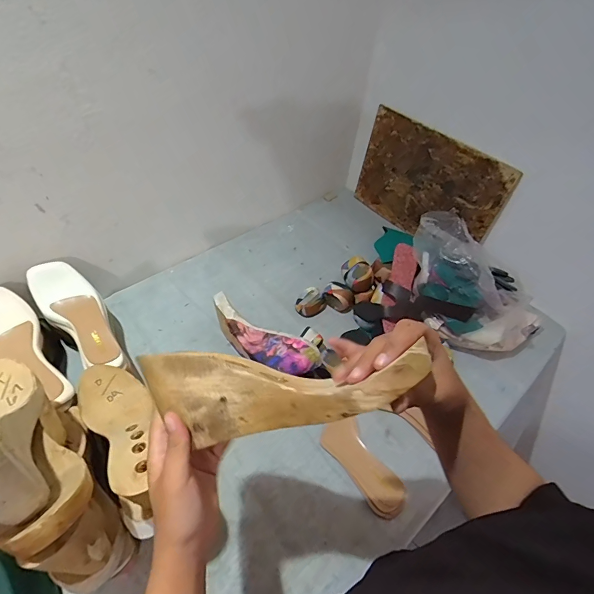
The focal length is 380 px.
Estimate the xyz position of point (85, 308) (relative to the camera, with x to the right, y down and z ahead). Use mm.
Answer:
(-345, 18, 621)

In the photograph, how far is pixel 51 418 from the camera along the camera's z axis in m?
0.456

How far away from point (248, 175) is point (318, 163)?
0.235 metres

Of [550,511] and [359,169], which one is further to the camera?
[359,169]

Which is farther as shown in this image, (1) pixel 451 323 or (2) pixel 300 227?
(2) pixel 300 227

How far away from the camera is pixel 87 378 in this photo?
53.2 centimetres

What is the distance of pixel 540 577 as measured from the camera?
0.765 ft

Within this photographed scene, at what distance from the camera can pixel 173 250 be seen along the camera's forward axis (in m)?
0.842

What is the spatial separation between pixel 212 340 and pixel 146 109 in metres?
0.412

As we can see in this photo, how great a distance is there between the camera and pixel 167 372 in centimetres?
31.0

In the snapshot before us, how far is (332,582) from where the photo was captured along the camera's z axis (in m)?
0.494

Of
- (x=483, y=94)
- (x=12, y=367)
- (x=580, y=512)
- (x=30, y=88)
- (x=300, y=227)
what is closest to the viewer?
(x=580, y=512)

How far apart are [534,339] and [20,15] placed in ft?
3.156

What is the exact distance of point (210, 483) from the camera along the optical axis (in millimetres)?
342

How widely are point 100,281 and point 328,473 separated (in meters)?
0.561

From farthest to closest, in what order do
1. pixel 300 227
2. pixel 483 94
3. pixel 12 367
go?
pixel 300 227 > pixel 483 94 > pixel 12 367

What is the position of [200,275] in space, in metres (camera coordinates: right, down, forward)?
(-0.217, -0.049, 0.855)

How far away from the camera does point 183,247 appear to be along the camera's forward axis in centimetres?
85.6

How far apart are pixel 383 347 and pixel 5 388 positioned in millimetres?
416

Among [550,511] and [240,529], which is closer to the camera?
[550,511]

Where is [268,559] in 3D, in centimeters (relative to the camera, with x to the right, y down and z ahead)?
(-3.8, 35.4, 51.1)

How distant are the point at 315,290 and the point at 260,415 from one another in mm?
509

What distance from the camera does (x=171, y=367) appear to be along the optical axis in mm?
309
